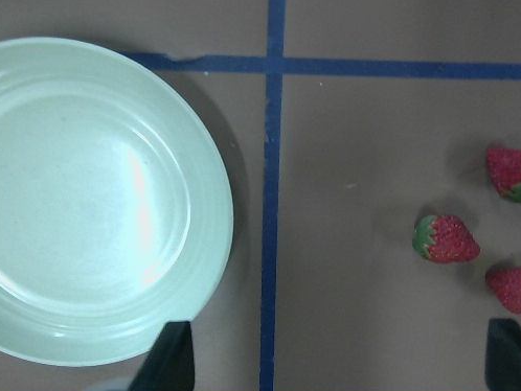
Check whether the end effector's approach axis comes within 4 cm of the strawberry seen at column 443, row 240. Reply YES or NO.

NO

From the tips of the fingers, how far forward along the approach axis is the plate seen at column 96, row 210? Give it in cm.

14.3

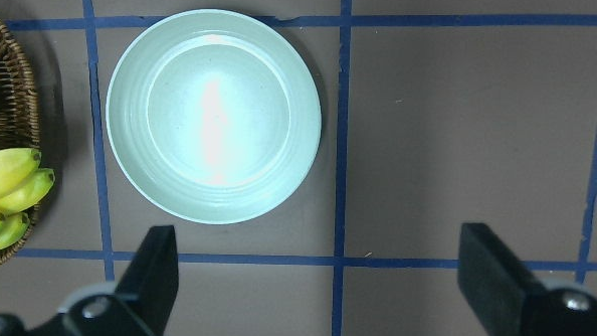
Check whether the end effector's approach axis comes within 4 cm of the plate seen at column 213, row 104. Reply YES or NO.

NO

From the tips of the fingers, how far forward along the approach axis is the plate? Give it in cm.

28.3

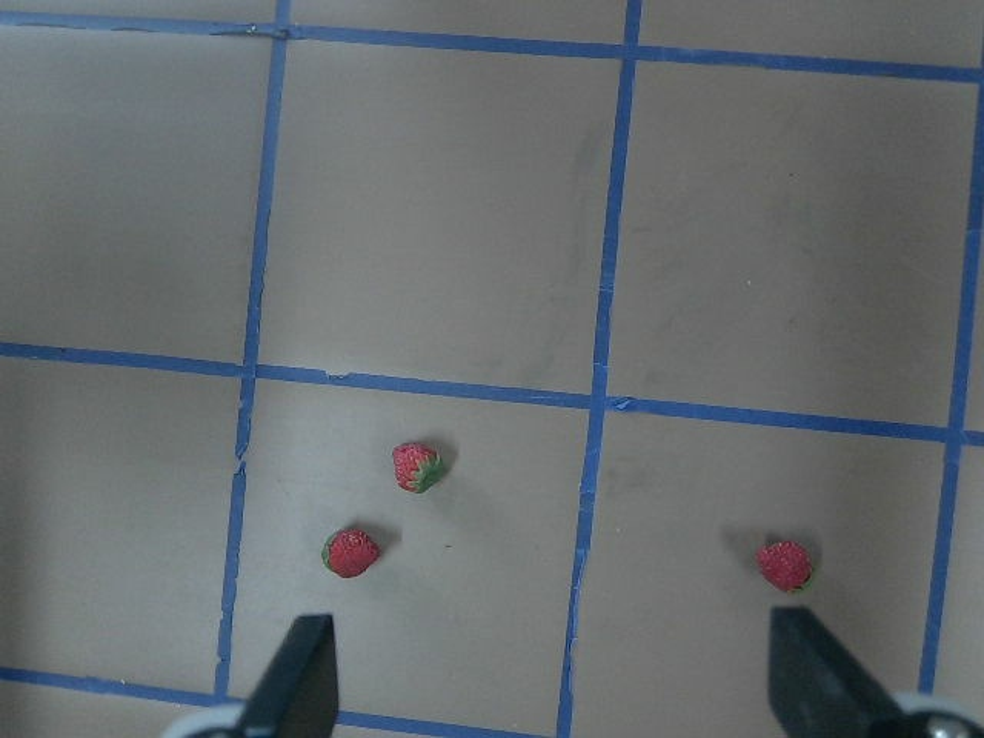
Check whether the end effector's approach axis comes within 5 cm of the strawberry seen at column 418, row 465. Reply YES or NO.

NO

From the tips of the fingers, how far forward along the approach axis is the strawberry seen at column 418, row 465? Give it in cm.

30.5

